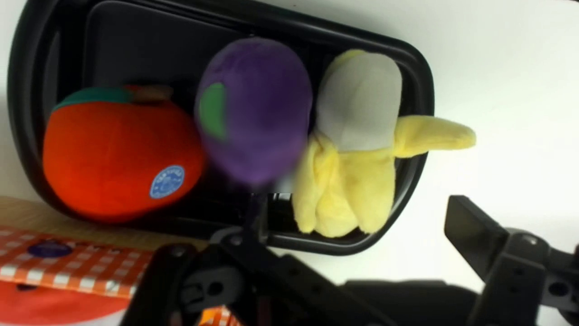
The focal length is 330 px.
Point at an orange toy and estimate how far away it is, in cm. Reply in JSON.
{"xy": [117, 154], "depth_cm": 16.0}
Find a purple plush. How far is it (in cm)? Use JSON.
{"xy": [258, 109], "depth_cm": 16.1}
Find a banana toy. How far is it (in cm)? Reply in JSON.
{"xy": [357, 181], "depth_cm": 18.5}
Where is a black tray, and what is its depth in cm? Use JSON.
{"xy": [344, 30], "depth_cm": 19.8}
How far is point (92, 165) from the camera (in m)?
0.159
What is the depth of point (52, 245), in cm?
17.3
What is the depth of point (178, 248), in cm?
10.8
